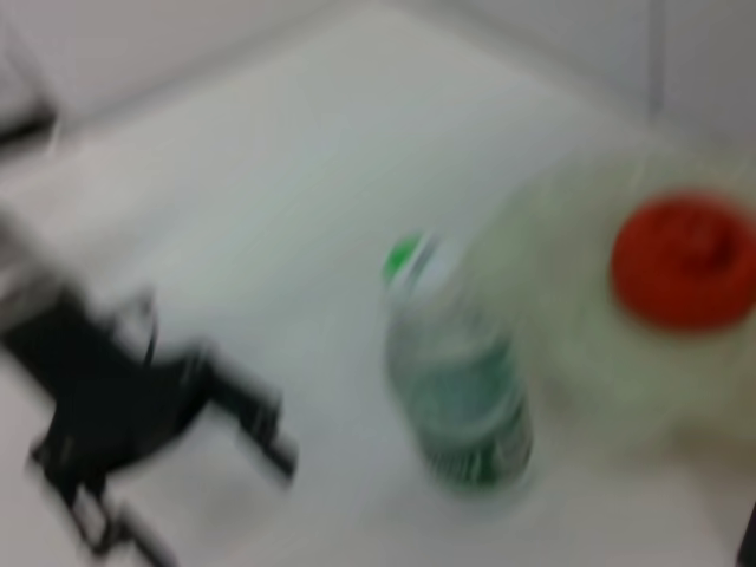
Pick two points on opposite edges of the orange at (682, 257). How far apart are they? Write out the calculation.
Actual size ≈ 7.9 cm
Opposite edges: (682, 191), (682, 330)
Apparent size = 330 − 191 = 139 px
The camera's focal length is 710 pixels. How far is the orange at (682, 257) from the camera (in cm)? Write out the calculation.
Depth = focal length × actual size / apparent size = 710 × 7.9 / 139 = 40.4 cm
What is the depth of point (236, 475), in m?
0.429
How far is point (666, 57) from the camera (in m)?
0.528
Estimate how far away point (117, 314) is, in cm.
54.3
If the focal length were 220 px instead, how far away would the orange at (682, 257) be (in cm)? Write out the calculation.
Depth = focal length × actual size / apparent size = 220 × 7.9 / 139 = 12.5 cm
